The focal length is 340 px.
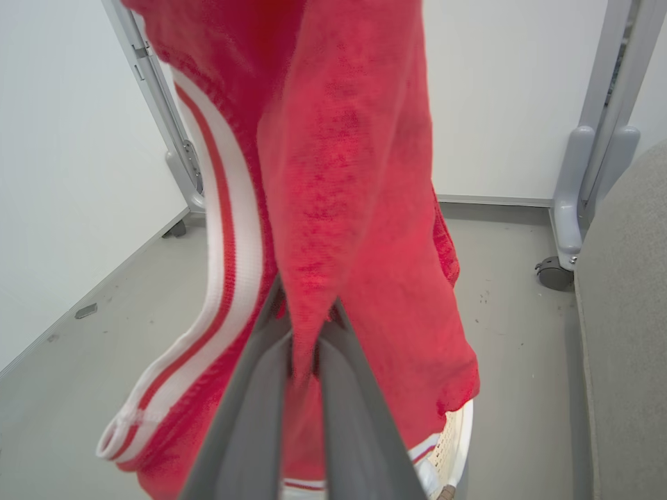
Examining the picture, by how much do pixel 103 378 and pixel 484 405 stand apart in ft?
2.32

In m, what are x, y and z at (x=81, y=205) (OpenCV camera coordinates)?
(-0.560, -0.098, 0.687)

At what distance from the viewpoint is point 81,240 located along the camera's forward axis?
0.70 m

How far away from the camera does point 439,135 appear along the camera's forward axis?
2.484ft

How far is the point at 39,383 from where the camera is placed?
2.131 feet

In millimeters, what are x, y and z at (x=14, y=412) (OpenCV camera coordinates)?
(-650, 334, 600)

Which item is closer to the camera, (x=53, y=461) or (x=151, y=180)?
(x=53, y=461)

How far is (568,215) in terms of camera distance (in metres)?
0.72

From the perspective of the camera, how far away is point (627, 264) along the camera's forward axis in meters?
0.39

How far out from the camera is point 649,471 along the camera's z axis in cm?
26.7

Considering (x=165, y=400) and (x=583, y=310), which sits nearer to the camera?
(x=165, y=400)

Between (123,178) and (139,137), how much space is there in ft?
0.37

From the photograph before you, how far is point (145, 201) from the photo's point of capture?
840 mm

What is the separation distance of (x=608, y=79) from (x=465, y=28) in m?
0.26

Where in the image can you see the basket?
(454, 438)

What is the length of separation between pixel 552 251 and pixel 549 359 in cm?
27.2

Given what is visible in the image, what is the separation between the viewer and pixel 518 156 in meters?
0.74

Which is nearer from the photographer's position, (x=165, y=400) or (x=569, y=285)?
(x=165, y=400)
